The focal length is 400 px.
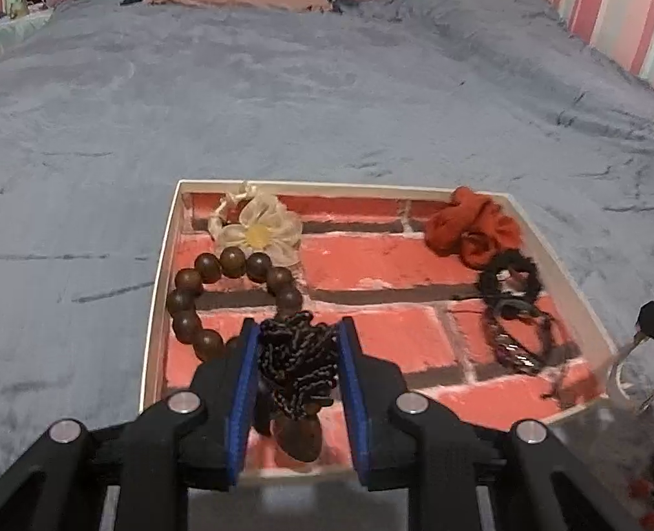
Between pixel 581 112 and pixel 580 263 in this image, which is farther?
pixel 581 112

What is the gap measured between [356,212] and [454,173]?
17.9cm

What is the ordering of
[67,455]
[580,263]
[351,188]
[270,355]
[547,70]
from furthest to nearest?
1. [547,70]
2. [580,263]
3. [351,188]
4. [270,355]
5. [67,455]

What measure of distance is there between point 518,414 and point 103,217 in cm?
37.0

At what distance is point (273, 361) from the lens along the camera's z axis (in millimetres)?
121

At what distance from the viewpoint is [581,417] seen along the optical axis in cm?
24.6

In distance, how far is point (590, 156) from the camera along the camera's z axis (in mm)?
583

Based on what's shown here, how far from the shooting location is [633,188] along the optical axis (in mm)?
500

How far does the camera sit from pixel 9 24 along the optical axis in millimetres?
985

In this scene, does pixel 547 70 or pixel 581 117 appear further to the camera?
pixel 547 70

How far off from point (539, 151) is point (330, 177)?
41.1 centimetres

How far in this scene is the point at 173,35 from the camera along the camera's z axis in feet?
2.436

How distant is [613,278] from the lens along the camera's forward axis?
0.378 metres

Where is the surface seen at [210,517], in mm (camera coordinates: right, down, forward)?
(-57, 134, 171)

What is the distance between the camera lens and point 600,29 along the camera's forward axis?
3.506ft

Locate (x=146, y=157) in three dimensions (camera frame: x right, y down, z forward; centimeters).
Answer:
(-19.5, -11.5, 38.8)

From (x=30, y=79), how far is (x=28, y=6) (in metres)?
1.284

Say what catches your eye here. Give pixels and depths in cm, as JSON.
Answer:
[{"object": "bedspread", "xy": [36, 187], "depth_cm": 32.0}]
